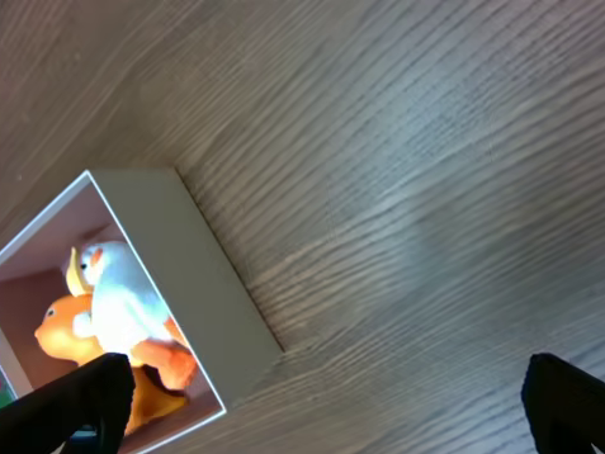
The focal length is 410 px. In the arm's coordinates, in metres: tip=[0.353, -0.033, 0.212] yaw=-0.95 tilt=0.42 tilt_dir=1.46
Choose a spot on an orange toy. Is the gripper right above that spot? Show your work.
Orange toy: pixel (62, 344)
Where the gripper would land: (418, 231)
Gap right in the picture ≈ -0.293 m
Gap up in the picture ≈ -0.109 m
Picture right, in the arm's axes = (cos(yaw), sin(yaw)) = (cos(-0.95), sin(-0.95)) = (0.582, -0.813)
Picture up, in the arm's axes = (-sin(yaw), cos(yaw)) = (0.813, 0.582)
Move = gap right × picture right + gap up × picture up = -0.293 × (0.582, -0.813) + (-0.109) × (0.813, 0.582) = (-0.259, 0.175) m
Target = tip + move = (0.353, -0.033) + (-0.259, 0.175) = (0.094, 0.142) m
Distance to move = √((-0.259)² + 0.175²) = 0.313 m
Lined up (within 0.02 m)? 0.313 ≥ 0.02, so no
